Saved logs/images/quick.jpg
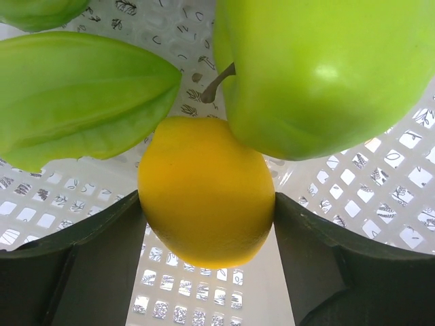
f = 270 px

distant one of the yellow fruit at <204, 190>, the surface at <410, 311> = The yellow fruit at <204, 190>
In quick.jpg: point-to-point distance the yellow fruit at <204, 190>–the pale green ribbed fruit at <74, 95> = 65 millimeters
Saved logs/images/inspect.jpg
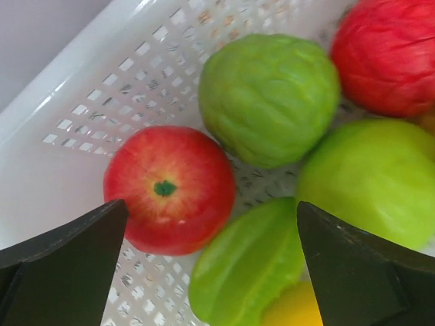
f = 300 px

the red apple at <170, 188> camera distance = 150 millimeters
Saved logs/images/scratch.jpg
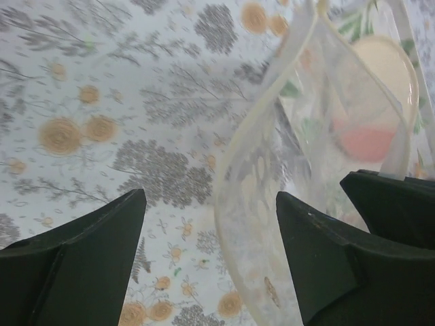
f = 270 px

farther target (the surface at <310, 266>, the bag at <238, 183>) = The bag at <238, 183>
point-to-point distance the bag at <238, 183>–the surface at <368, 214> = 230 millimeters
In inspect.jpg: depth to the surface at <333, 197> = 147 millimeters
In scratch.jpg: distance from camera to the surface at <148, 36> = 310 millimeters
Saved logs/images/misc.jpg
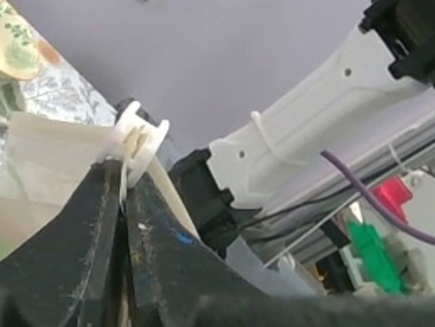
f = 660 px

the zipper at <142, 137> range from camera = 134 millimeters
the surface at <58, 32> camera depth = 851 millimeters
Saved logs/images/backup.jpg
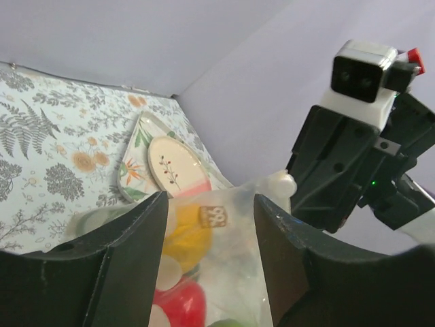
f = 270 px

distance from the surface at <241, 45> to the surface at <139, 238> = 890 millimeters
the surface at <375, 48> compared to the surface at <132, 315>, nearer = The surface at <132, 315>
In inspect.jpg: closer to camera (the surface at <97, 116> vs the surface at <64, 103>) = The surface at <64, 103>
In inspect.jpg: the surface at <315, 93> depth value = 145 millimeters
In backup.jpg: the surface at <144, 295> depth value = 101 millimeters
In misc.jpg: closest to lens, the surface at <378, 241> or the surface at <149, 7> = The surface at <149, 7>
